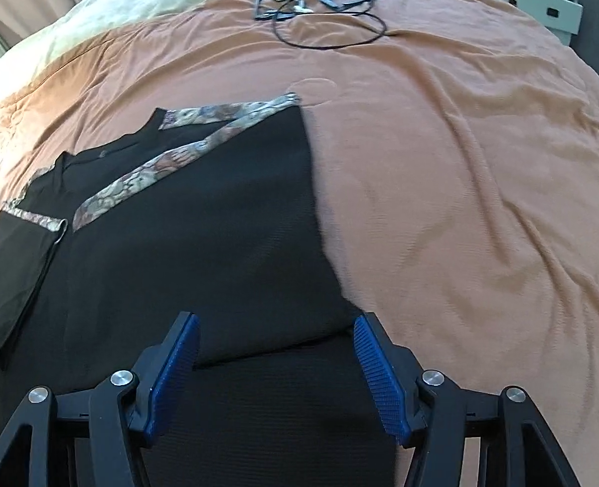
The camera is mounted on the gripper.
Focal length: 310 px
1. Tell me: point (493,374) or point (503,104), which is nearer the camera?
point (493,374)
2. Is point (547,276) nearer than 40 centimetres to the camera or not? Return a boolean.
true
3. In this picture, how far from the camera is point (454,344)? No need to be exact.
about 18 centimetres
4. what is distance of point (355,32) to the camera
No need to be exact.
about 36 centimetres
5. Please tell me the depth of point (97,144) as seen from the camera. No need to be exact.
about 38 centimetres
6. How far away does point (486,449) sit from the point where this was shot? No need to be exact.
about 6 centimetres
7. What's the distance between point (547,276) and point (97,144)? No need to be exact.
about 55 centimetres
